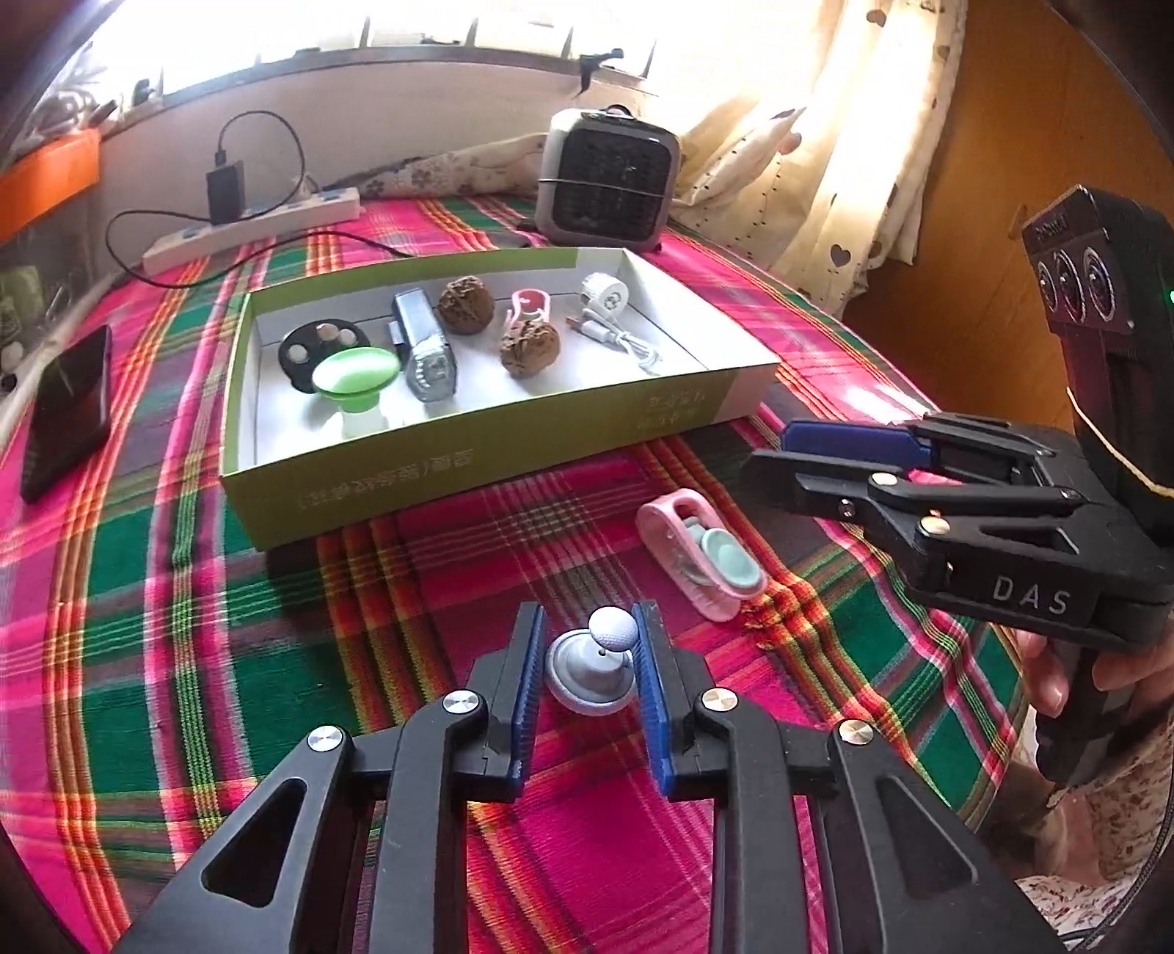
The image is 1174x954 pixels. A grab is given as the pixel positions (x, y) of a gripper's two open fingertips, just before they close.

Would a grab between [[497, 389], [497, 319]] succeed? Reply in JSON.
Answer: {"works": false, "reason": "blocked"}

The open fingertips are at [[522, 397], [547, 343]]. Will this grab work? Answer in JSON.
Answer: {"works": true}

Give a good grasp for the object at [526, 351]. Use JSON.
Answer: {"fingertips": [[483, 357], [569, 375]]}

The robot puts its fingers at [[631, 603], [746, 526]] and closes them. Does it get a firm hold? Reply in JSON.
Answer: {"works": true}

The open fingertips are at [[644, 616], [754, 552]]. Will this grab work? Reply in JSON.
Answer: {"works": true}

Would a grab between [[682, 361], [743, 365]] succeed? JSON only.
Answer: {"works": true}

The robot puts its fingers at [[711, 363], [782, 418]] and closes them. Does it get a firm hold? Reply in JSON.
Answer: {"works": false, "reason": "finger_hits_object"}

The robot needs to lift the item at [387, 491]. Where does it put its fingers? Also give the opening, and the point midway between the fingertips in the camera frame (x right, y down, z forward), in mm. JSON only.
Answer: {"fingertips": [[222, 374], [287, 375]], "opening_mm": 42, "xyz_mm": [-158, -59, 166]}

